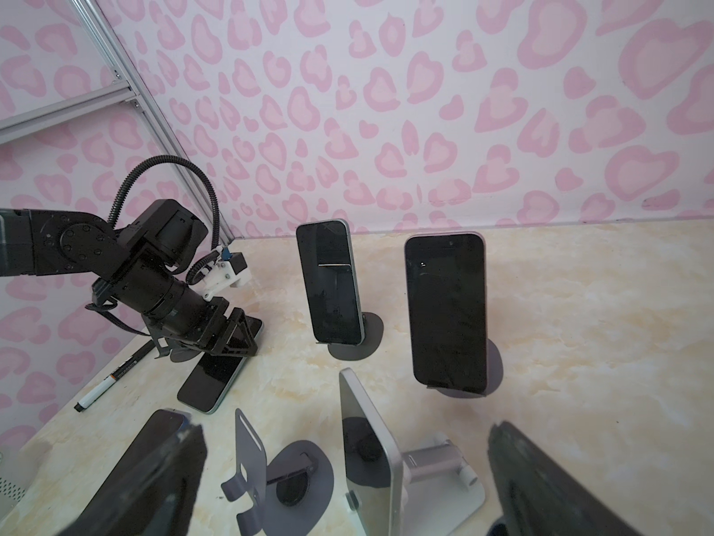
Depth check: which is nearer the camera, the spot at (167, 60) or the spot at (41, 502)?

the spot at (41, 502)

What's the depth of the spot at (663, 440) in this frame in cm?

about 25.1 cm

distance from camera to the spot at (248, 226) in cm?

about 83.5 cm

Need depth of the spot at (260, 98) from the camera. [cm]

about 58.5 cm

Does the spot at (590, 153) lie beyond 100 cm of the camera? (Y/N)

N

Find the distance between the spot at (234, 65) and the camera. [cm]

about 56.6 cm

